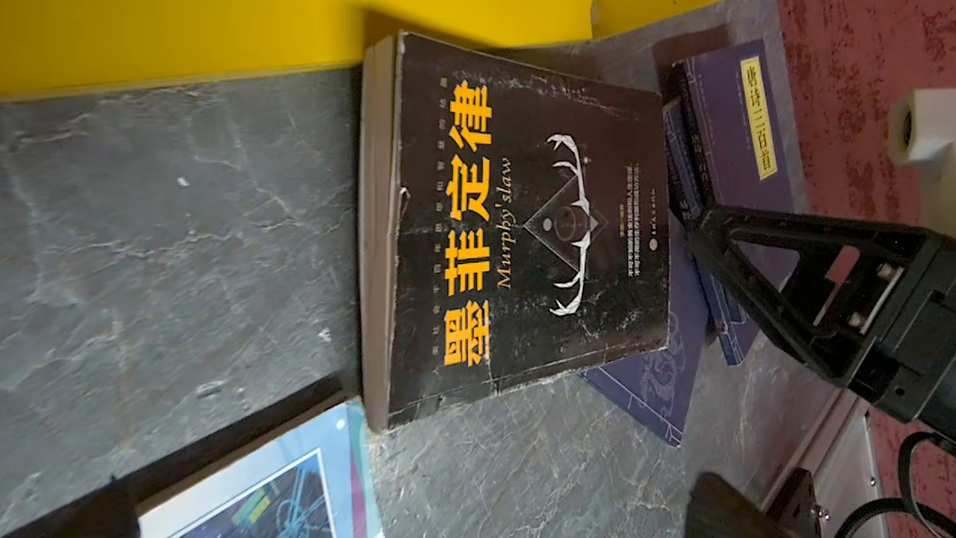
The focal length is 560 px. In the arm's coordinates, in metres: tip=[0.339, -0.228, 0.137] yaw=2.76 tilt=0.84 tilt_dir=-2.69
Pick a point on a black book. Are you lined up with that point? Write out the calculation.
Black book: pixel (514, 255)
Where the gripper would land if lowered straight down: (186, 386)
Offset right in the image ≈ 0.143 m
Offset up in the image ≈ 0.042 m
Image right, in the arm's axes = (cos(yaw), sin(yaw)) = (cos(2.76), sin(2.76)) = (-0.928, 0.372)
Image up, in the arm's axes = (-sin(yaw), cos(yaw)) = (-0.372, -0.928)
Move = offset right × image right + offset up × image up = 0.143 × (-0.928, 0.372) + 0.042 × (-0.372, -0.928) = (-0.148, 0.014) m
Goal = tip + move = (0.339, -0.228) + (-0.148, 0.014) = (0.191, -0.214) m
Distance to move = √((-0.148)² + 0.014²) = 0.149 m
Lined up (within 0.02 m)? 0.149 ≥ 0.02, so no
